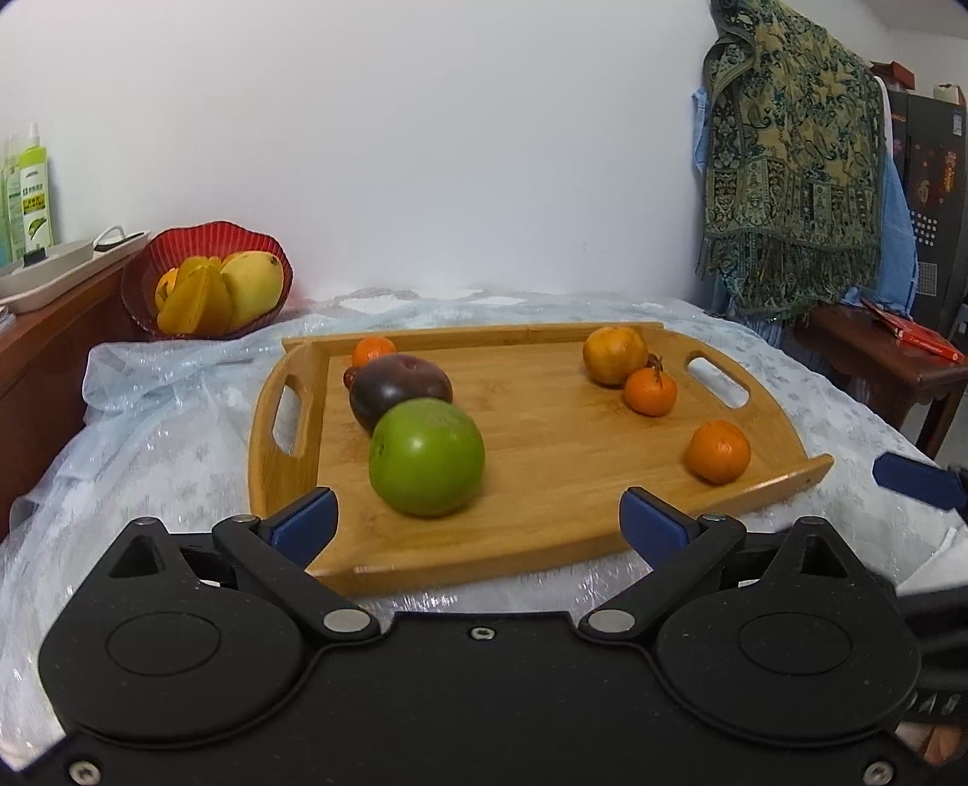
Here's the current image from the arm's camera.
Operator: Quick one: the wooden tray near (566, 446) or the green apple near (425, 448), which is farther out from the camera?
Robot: wooden tray
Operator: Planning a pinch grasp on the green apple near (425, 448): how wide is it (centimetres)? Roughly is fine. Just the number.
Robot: 6
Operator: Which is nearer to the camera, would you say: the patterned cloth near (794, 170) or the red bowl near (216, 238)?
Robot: red bowl
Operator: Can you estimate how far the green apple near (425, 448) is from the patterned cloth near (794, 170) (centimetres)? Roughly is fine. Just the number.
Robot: 85
